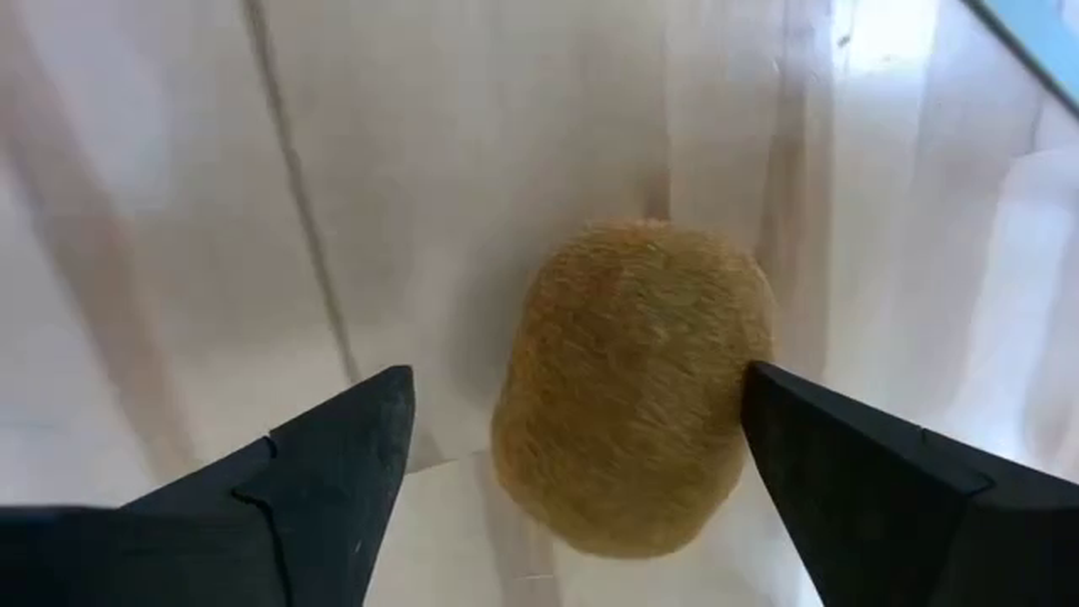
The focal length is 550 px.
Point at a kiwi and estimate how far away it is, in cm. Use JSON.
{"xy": [629, 386], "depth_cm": 10.1}
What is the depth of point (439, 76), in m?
0.103
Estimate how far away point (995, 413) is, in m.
0.204
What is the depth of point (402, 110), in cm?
10.3
